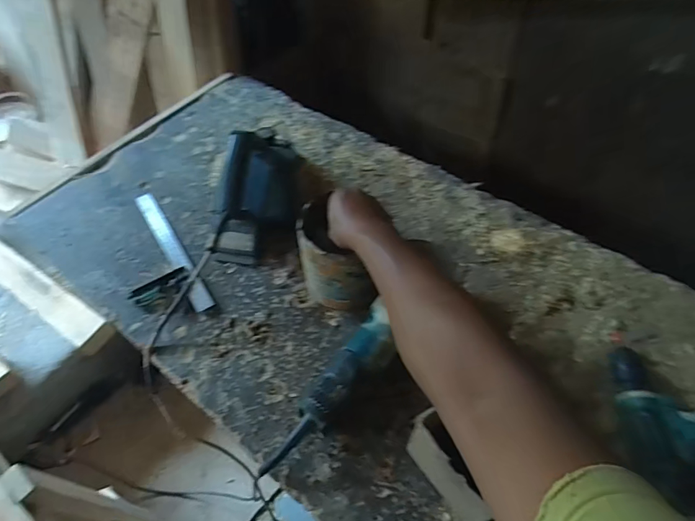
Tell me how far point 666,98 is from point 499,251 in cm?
55.8

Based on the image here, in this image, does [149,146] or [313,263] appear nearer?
[313,263]

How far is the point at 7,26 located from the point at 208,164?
3.817 feet

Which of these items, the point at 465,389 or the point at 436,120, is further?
the point at 436,120

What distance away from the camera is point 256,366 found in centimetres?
63.0

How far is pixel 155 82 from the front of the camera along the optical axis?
1245mm

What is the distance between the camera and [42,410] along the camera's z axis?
4.005ft

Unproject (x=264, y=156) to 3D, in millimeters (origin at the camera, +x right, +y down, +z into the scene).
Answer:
(-145, -181, 761)

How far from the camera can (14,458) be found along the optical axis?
3.918 feet

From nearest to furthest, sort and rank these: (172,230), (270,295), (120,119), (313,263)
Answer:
(313,263) < (270,295) < (172,230) < (120,119)

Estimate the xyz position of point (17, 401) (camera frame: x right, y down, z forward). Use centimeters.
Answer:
(-87.0, 37.3, 111.7)

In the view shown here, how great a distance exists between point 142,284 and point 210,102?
0.508 m

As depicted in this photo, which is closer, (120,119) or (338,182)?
(338,182)

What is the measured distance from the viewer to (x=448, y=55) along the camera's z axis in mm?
1104

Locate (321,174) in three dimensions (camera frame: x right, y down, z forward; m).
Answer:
(-0.053, -0.168, 0.860)

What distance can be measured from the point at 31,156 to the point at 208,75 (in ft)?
1.941

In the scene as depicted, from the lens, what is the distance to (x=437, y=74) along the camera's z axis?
3.798 ft

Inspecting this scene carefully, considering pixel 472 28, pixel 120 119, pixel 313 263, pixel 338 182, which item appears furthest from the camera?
pixel 120 119

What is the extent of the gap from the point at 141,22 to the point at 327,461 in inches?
44.03

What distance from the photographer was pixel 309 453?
0.561m

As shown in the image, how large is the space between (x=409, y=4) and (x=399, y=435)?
977mm

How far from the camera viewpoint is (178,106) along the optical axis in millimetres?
1022

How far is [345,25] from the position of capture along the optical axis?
1.164 m
